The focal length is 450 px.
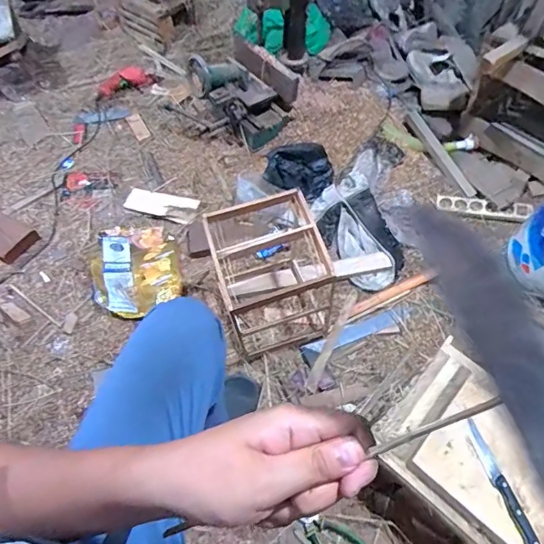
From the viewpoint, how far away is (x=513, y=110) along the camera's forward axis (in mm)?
1490

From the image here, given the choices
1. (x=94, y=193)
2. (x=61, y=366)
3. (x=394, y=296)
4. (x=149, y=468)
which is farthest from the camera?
(x=94, y=193)

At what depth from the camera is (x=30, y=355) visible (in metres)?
1.07

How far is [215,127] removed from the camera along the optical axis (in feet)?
4.66

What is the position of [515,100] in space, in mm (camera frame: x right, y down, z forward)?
(811, -570, 1481)

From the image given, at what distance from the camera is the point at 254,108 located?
1.36m

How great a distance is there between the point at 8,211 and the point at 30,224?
0.09 metres

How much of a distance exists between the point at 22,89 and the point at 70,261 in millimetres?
801

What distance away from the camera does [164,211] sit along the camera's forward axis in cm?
130.6

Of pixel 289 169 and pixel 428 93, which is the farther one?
pixel 428 93

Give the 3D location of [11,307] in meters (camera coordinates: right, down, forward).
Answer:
(-0.660, 0.091, 1.127)

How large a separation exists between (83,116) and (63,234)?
47.7cm

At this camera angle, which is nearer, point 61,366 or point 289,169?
point 61,366

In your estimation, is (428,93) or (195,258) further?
(428,93)

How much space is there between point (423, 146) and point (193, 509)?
145.5 cm

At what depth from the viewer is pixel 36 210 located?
1.31 m

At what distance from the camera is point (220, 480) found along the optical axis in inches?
10.12

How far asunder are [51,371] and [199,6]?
58.48 inches

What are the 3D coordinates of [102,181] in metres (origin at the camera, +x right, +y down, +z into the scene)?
(-0.528, -0.283, 1.387)

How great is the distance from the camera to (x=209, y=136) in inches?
56.70

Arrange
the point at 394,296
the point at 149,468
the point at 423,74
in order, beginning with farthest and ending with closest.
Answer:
1. the point at 423,74
2. the point at 394,296
3. the point at 149,468

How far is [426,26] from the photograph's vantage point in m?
1.79

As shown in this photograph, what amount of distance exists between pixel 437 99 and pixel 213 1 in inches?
38.35
